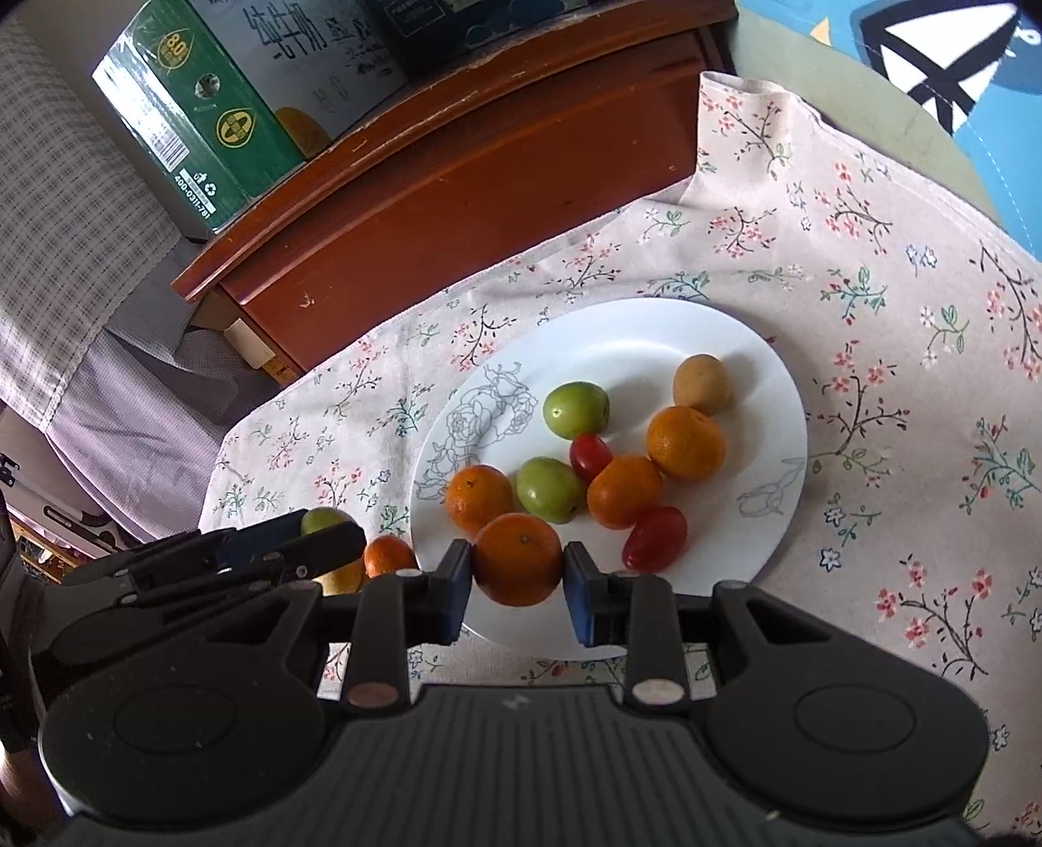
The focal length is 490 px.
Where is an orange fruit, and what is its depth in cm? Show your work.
Location: (627, 487)
Edges: (592, 516), (655, 466)
Span in pixels = √((655 - 592)² + (516 - 466)²) = 80 px
Actual span ≈ 3.3 cm
Depth = focal length · actual span / span in pixels = 490 · 3.3 / 80 = 20.2 cm
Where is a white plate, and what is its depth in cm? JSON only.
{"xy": [620, 345], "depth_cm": 27.3}
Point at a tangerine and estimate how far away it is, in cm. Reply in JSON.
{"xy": [389, 554], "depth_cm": 24.0}
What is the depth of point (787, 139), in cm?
22.8
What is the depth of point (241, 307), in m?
0.387
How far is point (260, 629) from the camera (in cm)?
7.3
